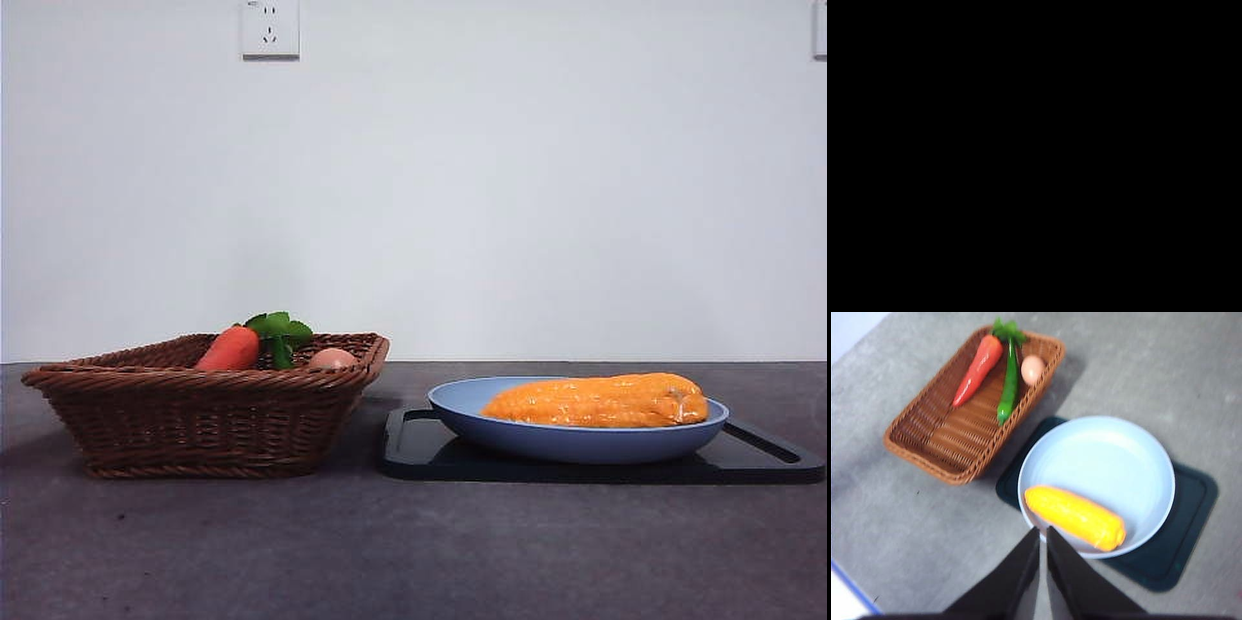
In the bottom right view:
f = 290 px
**Question:** Relative to the camera, is the flat black tray at (1191,505) nearer than the egg at (1033,369)? (yes/no)
**Answer:** yes

**Question:** Can you tell how far the yellow-orange corn at (1075,516) is from the camera? Reply in plain English.
**Answer:** Roughly 13.4 in.

**Question:** Identify the one closer to the camera: the light-blue plate at (1113,459) or the red-orange carrot at (979,369). Reply in plain English.
**Answer:** Should be the light-blue plate.

**Question:** Which lies at a shorter distance from the camera: the green pepper at (1007,389) or the point at (1067,589)? Reply in plain English.
**Answer:** The point at (1067,589) is closer to the camera.

**Question:** The brown wicker basket at (954,435) and the egg at (1033,369): distance? Reply in plain English.
**Answer:** Estimated: 6.9 in.

**Question:** Camera distance of the brown wicker basket at (954,435)? Reply in plain English.
**Answer:** Estimated at 19.7 in.

**Question:** Looking at this photo, is the point at (980,563) farther from the camera than the point at (983,382)? (yes/no)
**Answer:** no

**Question:** Depth-wise, which is further back, the point at (1045,343) or the point at (987,598)? Reply in plain English.
**Answer:** The point at (1045,343), I'd say.

